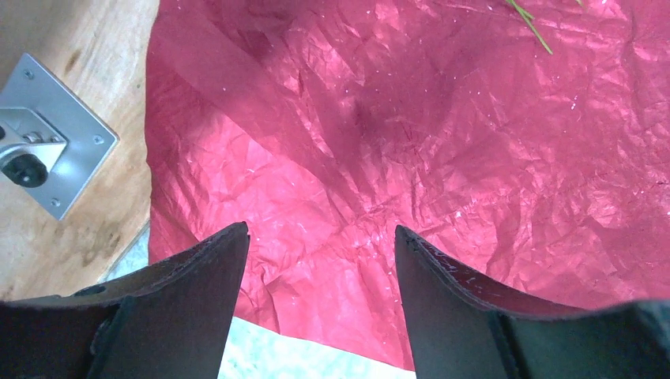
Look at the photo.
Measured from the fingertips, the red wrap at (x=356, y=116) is 12.6 cm away.
